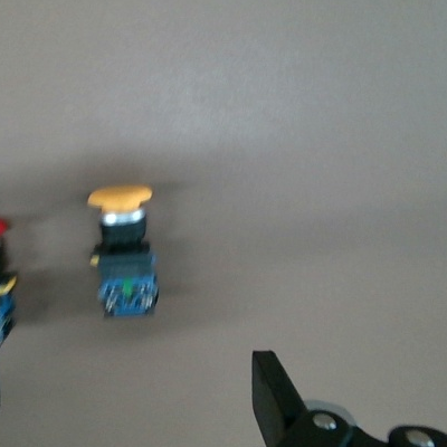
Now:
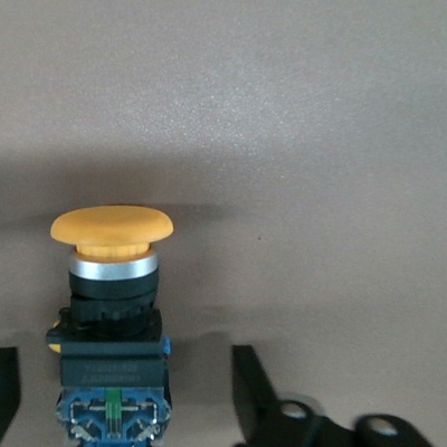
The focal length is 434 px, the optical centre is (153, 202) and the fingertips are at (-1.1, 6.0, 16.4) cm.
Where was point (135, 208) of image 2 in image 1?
[131, 185]
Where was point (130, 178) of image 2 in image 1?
[129, 169]
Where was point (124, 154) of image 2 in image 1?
[125, 156]
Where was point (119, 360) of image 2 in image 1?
[128, 264]
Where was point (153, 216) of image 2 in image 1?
[141, 189]
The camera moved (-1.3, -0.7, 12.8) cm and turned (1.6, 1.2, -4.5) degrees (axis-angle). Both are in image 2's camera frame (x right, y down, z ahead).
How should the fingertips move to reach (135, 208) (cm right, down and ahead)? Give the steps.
Match in image 1: (131, 185)
Lens distortion: small, but there's too little parallax to triangulate reliably
Depth ≈ 15.0 cm
Right of the camera = (x - centre x) * depth / focal length = (135 - 153) * 15.0 / 434 = -0.6 cm
Down from the camera = (y - centre y) * depth / focal length = (208 - 202) * 15.0 / 434 = 0.2 cm
From the fingertips = (right, down, depth) - fingertips = (-0.6, 0.2, 15.0) - (-1.1, 6.0, 16.4) = (0.5, -5.8, -1.4) cm
Would the fingertips close on that exact spot? no
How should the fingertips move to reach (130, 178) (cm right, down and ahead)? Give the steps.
Match in image 1: (129, 169)
Lens distortion: small, but there's too little parallax to triangulate reliably
Depth ≈ 15.8 cm
Right of the camera = (x - centre x) * depth / focal length = (130 - 153) * 15.8 / 434 = -0.8 cm
Down from the camera = (y - centre y) * depth / focal length = (178 - 202) * 15.8 / 434 = -0.9 cm
From the fingertips = (right, down, depth) - fingertips = (-0.8, -0.9, 15.8) - (-1.1, 6.0, 16.4) = (0.3, -6.9, -0.6) cm
Would the fingertips close on that exact spot? no
